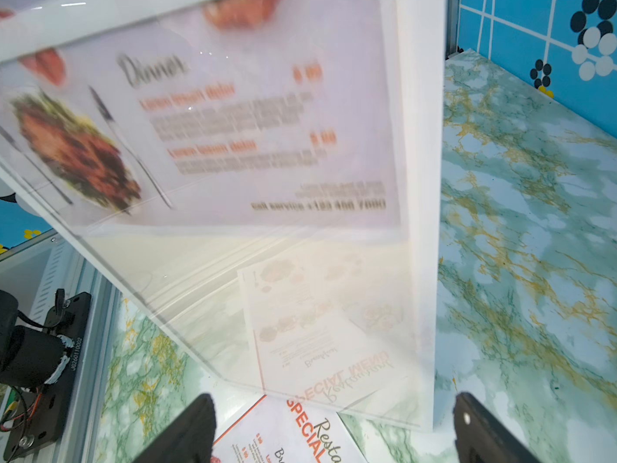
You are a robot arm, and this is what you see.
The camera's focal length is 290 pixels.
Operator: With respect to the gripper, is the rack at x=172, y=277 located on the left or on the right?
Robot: left
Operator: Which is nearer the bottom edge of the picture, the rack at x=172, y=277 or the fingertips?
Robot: the fingertips
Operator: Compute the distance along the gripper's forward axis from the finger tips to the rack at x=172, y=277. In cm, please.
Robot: 9.2 cm
